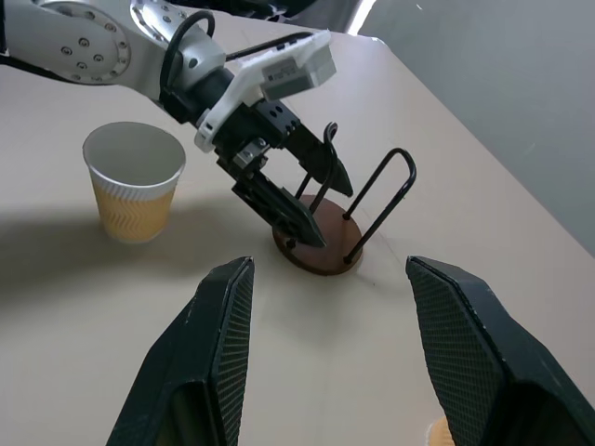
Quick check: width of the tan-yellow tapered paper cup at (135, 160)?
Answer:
around 62 mm
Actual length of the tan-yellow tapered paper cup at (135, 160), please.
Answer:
around 102 mm
